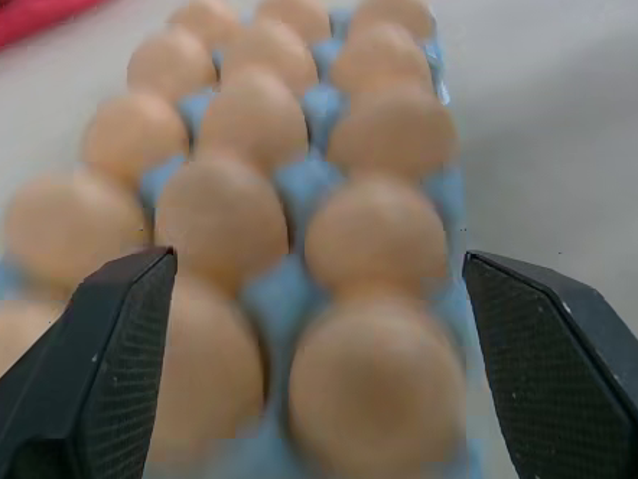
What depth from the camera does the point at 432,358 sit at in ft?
0.367

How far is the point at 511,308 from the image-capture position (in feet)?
0.286

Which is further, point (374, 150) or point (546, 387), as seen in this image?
point (374, 150)

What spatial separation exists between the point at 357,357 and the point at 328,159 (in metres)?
0.093

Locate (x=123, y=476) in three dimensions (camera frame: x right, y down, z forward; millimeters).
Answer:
(-24, 29, 69)

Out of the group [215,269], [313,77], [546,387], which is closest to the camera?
[546,387]

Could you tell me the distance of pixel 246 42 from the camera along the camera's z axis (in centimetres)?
23.4

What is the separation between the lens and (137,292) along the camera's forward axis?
77mm

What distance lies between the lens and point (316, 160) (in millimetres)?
189

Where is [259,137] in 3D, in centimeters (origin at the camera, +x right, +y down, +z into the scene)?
(-2.0, -3.4, 18.7)

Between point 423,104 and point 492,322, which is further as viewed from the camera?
point 423,104

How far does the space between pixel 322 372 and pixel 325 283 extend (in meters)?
0.038

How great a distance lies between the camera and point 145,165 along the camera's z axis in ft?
0.620

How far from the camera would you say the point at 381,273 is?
0.471ft

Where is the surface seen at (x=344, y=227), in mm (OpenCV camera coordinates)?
(6, -3, 149)

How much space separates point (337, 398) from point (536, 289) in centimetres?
4.9

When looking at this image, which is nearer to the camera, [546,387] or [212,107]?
[546,387]

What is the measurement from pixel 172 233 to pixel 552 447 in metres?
0.110

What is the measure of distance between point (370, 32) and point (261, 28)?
46mm

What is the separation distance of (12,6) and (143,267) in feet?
1.216

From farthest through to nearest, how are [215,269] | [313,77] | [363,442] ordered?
1. [313,77]
2. [215,269]
3. [363,442]

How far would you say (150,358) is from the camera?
3.24 inches

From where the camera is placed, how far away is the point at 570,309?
7.3 cm
